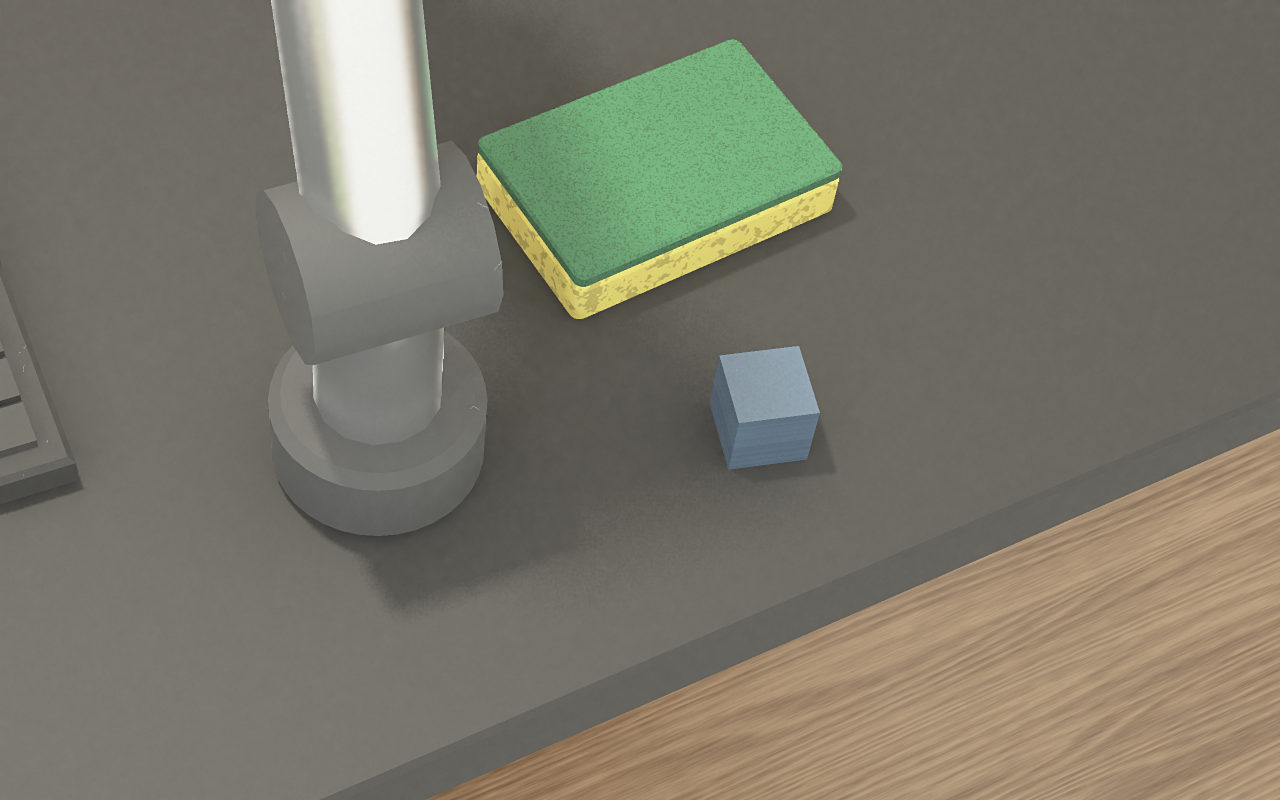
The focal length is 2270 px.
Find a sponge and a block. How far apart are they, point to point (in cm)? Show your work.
Sponge: at (656, 177), depth ≈ 80.7 cm
Block: at (764, 407), depth ≈ 75.1 cm
Difference across the image ≈ 8.9 cm
Depth difference = 80.7 − 75.1 = 5.6 cm
Total distance = √(difference across the image² + depth difference²) = √(8.9² + 5.6²) = 10.5 cm
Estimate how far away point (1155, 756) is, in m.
1.793
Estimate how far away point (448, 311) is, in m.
0.664
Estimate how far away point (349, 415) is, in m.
0.709
